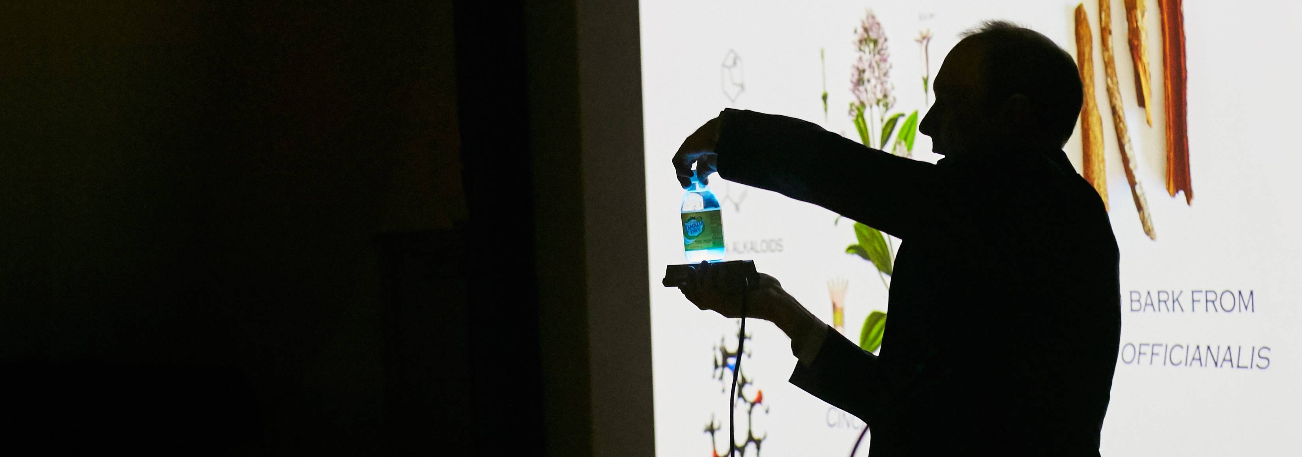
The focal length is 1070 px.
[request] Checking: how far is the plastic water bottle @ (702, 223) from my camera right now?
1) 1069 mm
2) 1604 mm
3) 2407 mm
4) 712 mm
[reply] 2)
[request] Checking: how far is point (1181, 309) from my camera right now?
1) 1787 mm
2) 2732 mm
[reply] 1)
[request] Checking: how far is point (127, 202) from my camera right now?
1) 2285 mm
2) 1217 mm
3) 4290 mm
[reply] 1)
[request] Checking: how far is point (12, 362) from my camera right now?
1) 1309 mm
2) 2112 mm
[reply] 2)
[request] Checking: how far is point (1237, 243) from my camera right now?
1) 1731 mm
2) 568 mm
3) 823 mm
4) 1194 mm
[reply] 1)
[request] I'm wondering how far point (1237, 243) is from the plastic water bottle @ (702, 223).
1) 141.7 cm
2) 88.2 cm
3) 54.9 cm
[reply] 2)
